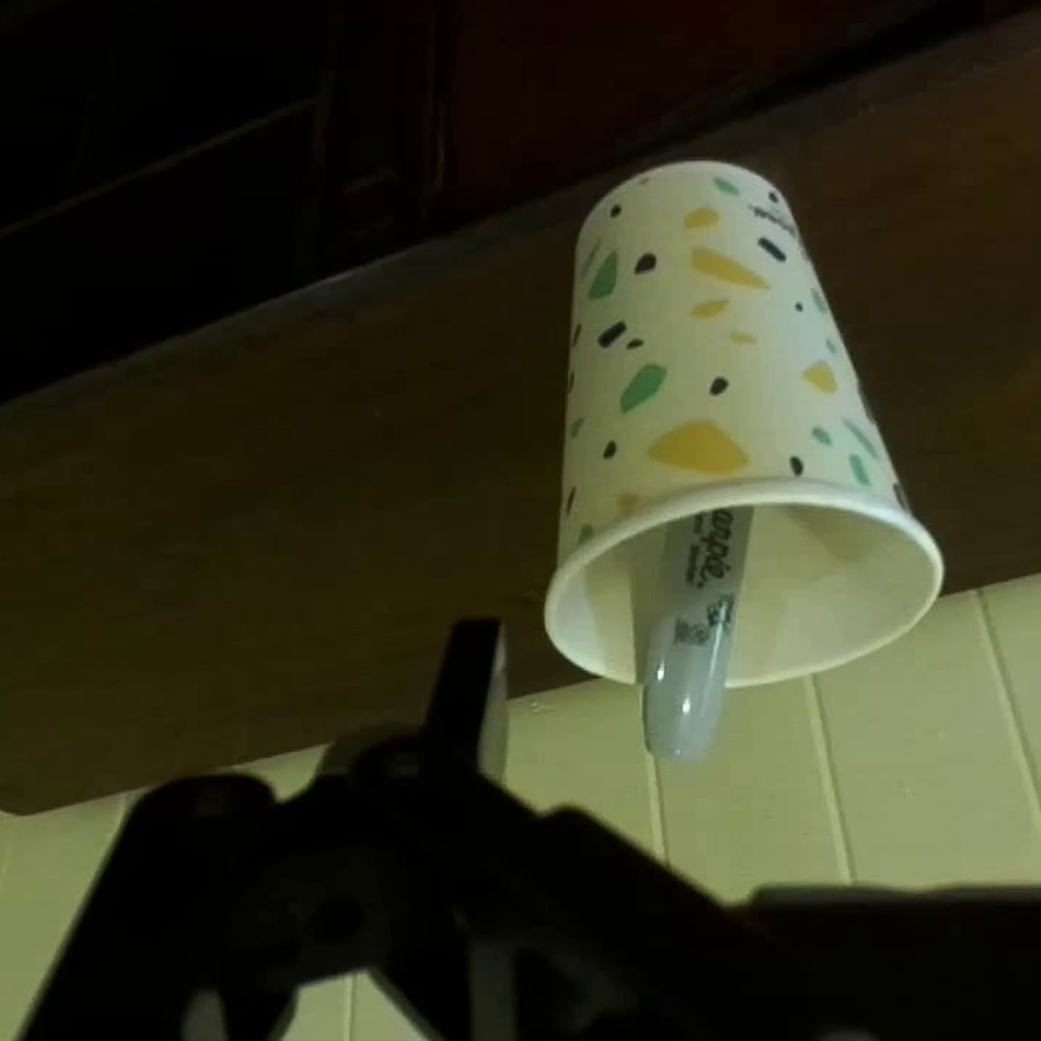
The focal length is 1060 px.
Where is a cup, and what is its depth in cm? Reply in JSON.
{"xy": [722, 347], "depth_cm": 22.2}
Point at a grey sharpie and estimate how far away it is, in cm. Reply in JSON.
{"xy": [686, 680], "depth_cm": 25.1}
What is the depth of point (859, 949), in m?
0.09
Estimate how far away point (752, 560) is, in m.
0.27
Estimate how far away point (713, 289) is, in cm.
23.4
